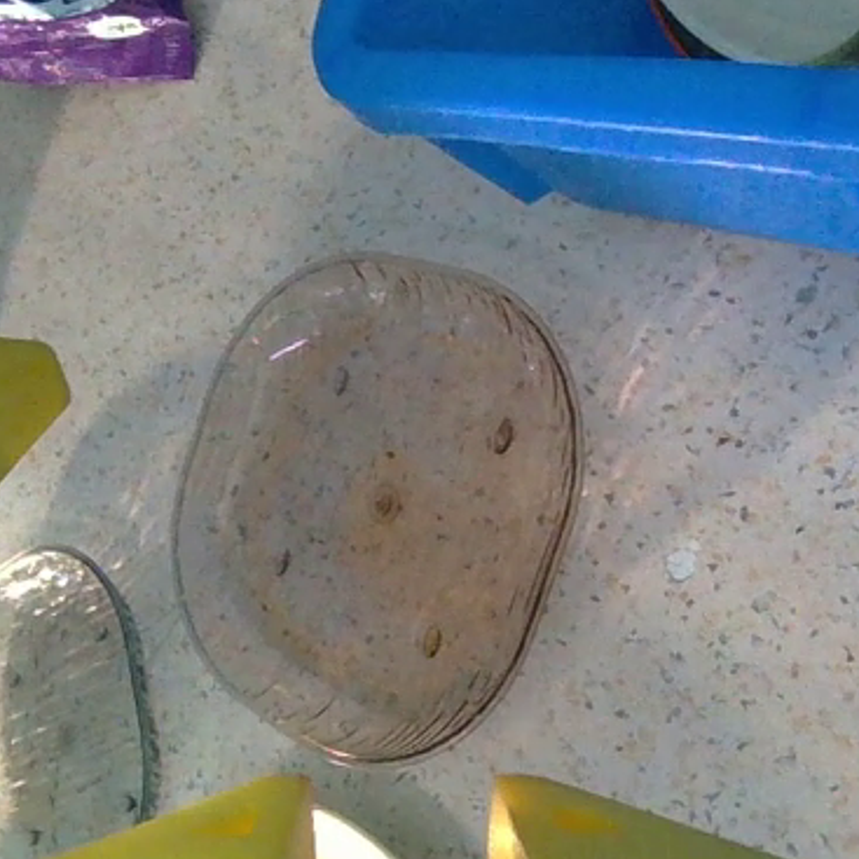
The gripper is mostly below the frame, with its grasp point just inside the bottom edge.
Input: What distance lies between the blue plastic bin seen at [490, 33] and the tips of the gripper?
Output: 183mm
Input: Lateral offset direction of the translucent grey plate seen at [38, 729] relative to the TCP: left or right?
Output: left
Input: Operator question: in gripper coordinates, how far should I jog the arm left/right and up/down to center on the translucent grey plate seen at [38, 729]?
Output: left by 145mm / down by 184mm
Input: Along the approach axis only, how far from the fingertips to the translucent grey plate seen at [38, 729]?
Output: 222mm
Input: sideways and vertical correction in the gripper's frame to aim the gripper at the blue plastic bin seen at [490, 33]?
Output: right by 22mm / up by 72mm
